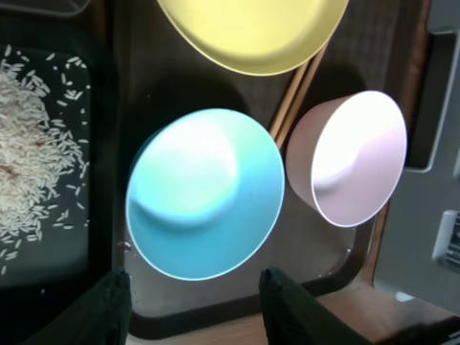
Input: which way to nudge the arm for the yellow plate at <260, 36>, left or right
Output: right
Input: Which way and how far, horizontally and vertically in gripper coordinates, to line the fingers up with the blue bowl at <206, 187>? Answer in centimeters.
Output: right: 1.1 centimeters / down: 5.1 centimeters
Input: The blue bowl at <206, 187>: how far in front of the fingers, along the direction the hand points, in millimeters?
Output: approximately 154 millimeters
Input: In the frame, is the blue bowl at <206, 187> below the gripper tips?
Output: no
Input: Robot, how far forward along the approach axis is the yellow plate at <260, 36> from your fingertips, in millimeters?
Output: approximately 200 millimeters
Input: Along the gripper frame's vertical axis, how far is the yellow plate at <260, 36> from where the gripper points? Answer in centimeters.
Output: up: 6.1 centimeters
